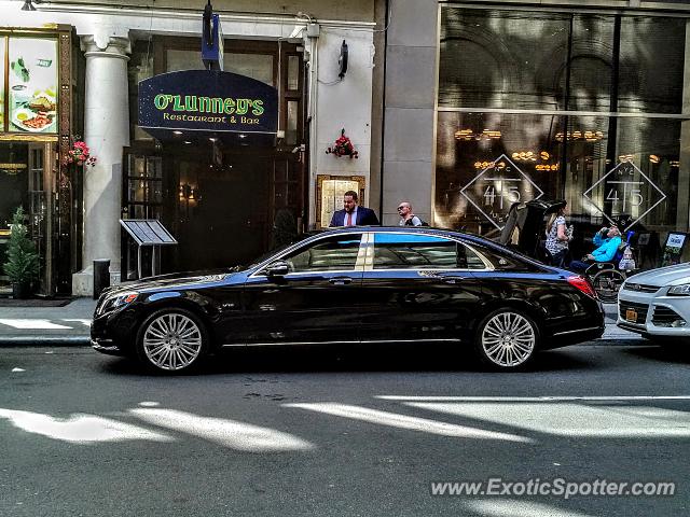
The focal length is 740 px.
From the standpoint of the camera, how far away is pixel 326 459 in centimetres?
505

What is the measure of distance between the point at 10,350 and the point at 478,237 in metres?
5.94

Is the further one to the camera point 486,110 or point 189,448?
point 486,110

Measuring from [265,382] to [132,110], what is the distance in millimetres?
8984

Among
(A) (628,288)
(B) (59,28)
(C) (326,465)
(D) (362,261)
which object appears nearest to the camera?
(C) (326,465)

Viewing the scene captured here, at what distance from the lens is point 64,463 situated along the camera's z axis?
4914mm

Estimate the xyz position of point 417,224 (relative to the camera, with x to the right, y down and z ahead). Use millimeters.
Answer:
(1219, -569, 12352)

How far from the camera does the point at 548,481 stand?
467cm

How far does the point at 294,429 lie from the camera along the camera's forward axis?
579 cm

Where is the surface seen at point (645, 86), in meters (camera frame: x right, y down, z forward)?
(6.22, -3.56, 15.28)

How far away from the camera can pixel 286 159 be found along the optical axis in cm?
1505

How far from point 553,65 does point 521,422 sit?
1080 centimetres

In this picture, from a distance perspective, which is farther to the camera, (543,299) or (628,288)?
(628,288)

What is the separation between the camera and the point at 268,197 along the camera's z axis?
15359 millimetres

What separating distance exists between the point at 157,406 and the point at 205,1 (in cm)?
986

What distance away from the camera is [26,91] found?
13.5 m

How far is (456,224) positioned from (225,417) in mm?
9486

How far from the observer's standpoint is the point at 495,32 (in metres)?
14.9

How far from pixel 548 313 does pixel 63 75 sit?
388 inches

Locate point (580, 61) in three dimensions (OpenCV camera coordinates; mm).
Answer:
(4814, -4021, 15070)

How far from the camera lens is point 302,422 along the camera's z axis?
5988 mm

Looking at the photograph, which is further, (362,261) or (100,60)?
(100,60)

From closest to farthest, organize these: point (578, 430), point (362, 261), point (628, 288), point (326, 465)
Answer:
point (326, 465) → point (578, 430) → point (362, 261) → point (628, 288)
